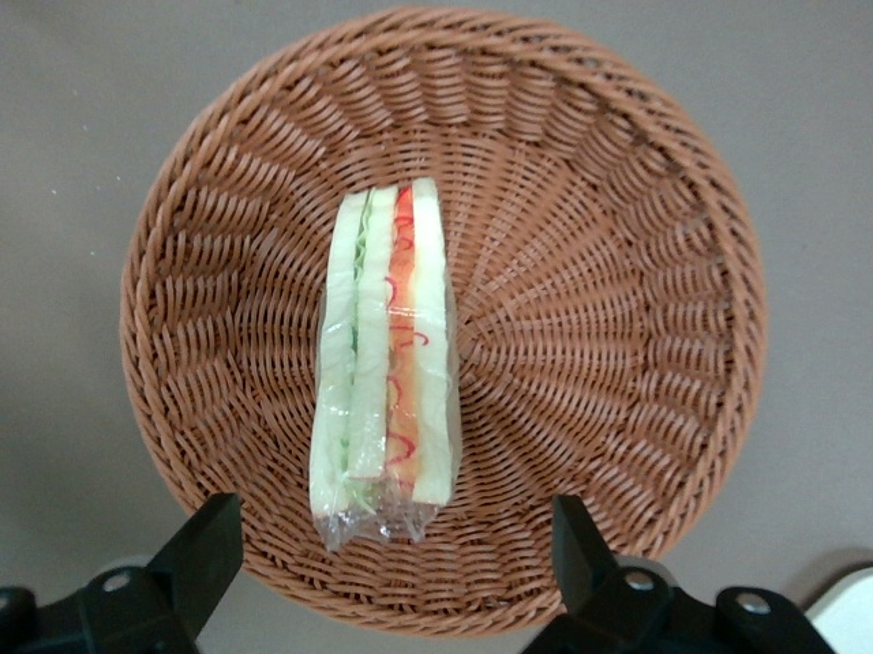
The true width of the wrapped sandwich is 5.2 cm.
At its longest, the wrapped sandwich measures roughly 14.3 cm.
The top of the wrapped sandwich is 12.9 cm above the table.
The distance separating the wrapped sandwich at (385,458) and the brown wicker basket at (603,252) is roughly 16.0 cm.
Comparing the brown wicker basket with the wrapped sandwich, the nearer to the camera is the wrapped sandwich.
